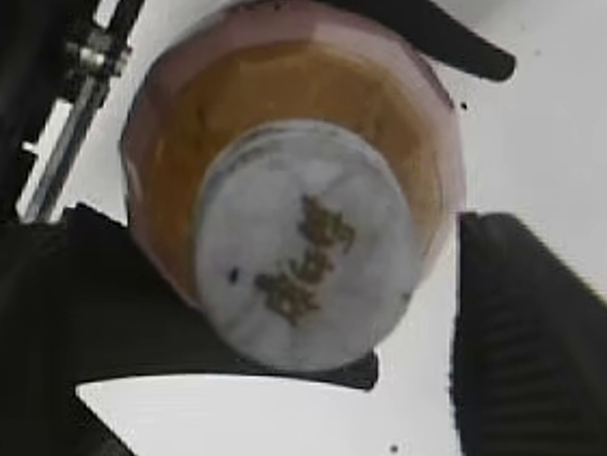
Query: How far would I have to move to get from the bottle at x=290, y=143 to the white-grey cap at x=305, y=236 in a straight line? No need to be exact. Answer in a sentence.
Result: It's about 12 mm.
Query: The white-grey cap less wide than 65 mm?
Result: Yep
